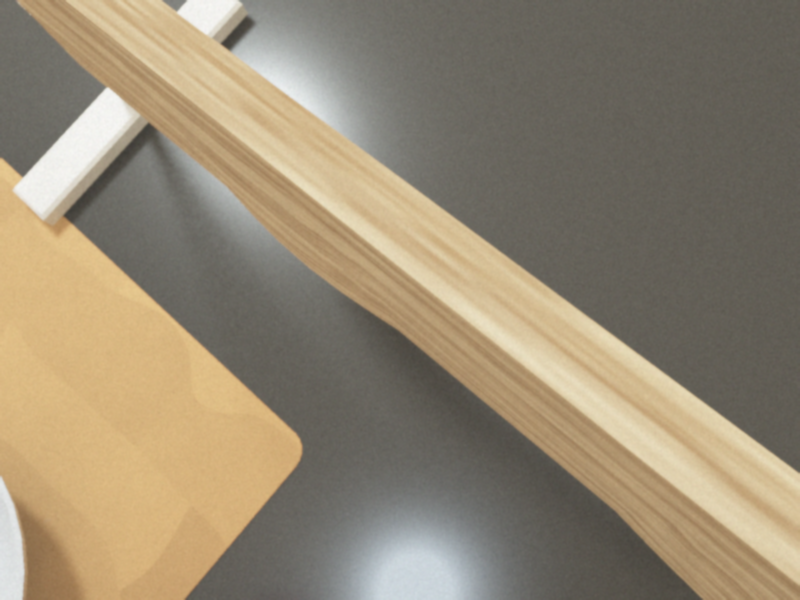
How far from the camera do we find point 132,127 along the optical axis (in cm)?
41.9

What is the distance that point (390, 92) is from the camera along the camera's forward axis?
0.400 metres

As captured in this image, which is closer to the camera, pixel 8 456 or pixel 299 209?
pixel 299 209

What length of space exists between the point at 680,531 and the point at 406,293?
2.43 inches

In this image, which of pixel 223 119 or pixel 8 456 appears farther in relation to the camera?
pixel 8 456

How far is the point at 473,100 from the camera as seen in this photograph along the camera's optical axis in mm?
388

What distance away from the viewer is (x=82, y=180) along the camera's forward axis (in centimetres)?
41.5

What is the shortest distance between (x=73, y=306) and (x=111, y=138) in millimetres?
93

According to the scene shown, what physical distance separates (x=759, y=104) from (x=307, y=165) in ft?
0.991

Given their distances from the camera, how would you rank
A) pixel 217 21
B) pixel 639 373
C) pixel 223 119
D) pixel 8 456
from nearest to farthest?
1. pixel 639 373
2. pixel 223 119
3. pixel 8 456
4. pixel 217 21

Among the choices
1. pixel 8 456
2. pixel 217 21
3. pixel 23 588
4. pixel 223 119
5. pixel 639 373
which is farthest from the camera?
pixel 217 21

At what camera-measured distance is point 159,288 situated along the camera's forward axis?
0.397 m

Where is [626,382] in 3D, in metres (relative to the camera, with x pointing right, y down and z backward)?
(0.030, 0.011, -0.102)

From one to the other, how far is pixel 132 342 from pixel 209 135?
0.264m

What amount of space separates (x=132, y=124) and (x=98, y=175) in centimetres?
3.4

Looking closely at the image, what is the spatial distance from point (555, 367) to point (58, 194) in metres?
0.374

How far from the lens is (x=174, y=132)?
0.697ft

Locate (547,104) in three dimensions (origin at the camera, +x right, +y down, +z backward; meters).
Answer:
(0.073, -0.096, -0.378)

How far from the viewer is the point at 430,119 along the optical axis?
39.0 cm

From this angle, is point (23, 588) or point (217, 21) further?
point (217, 21)

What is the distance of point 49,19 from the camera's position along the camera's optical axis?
0.677 ft

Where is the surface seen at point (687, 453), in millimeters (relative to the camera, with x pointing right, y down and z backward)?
(37, 20, -98)

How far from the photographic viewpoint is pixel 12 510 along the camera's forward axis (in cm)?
33.7
